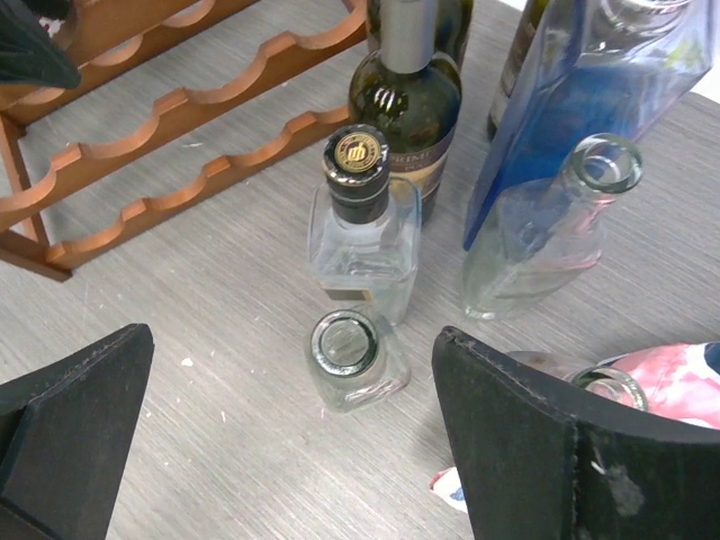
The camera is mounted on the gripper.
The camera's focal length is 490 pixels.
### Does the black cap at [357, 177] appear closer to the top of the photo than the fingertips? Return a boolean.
true

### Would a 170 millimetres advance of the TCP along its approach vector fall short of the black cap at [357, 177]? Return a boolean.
false

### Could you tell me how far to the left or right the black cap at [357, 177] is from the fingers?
right: 28 millimetres

